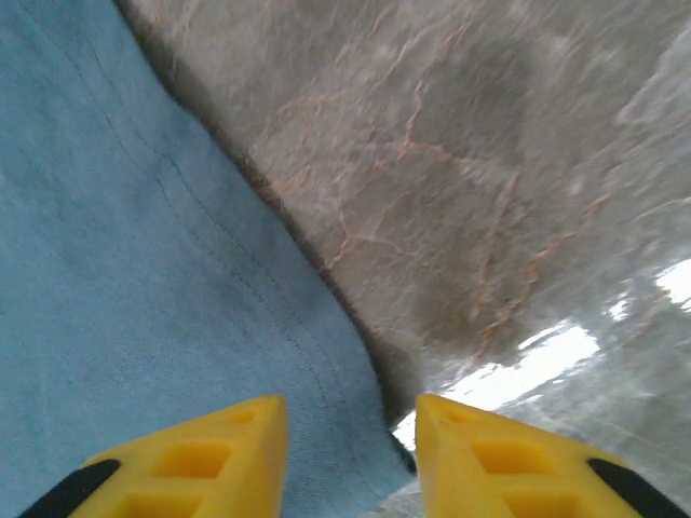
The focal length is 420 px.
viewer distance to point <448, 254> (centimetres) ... 9.8
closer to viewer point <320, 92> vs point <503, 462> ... point <503, 462>
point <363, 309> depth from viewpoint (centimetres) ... 10.7
